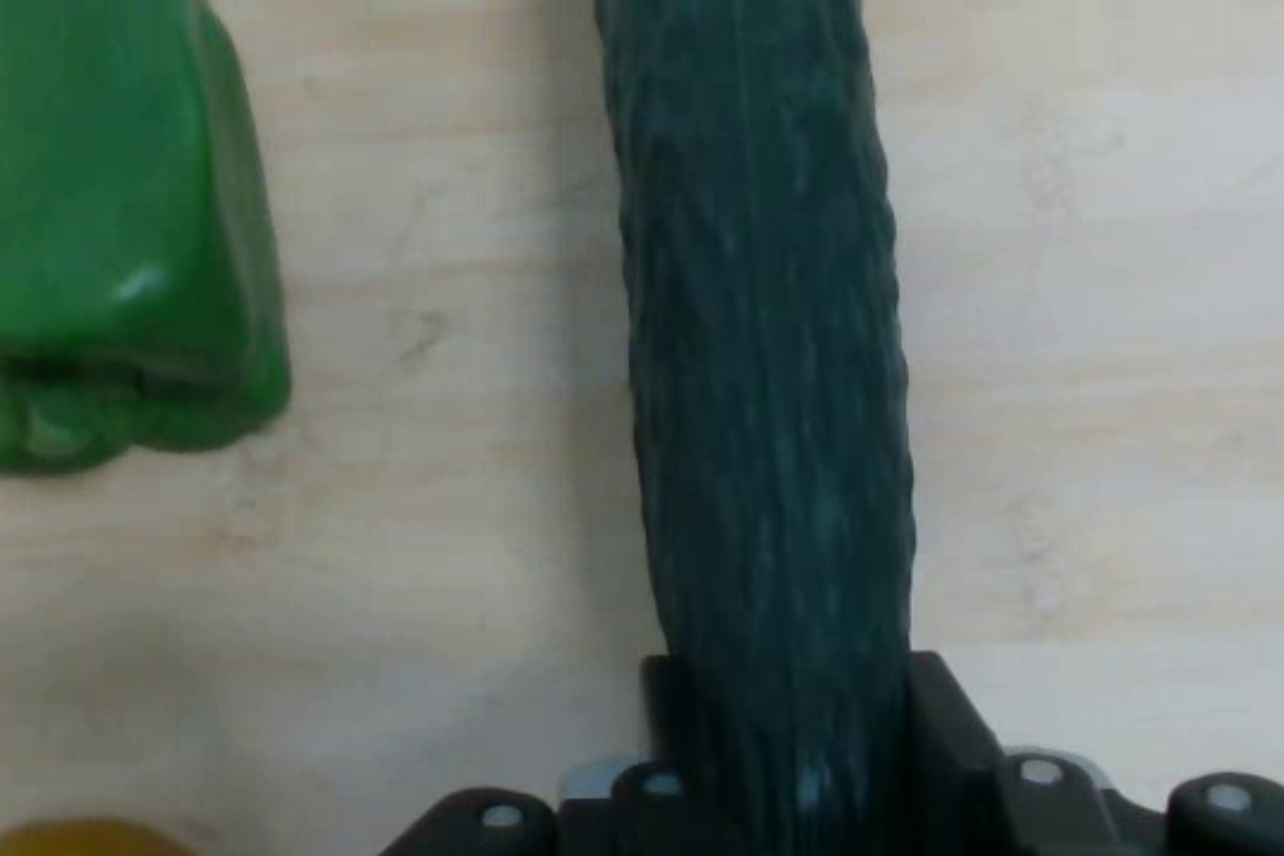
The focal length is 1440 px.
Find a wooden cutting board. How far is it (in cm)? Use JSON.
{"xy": [445, 524], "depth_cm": 23.6}
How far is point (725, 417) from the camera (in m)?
0.18
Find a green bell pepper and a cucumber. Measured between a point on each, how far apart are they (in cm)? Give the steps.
Green bell pepper: pixel (32, 221), depth: about 18.9 cm
Cucumber: pixel (766, 457), depth: about 17.8 cm
Gap in the image plane: about 9.9 cm
Depth gap = 18.9 - 17.8 = 1.1 cm
Straight-line distance = sqrt(gap in the image plane^2 + depth gap^2) = sqrt(9.9^2 + 1.1^2) = 10.0 cm
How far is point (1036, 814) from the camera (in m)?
0.14
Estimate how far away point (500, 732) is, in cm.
22.8
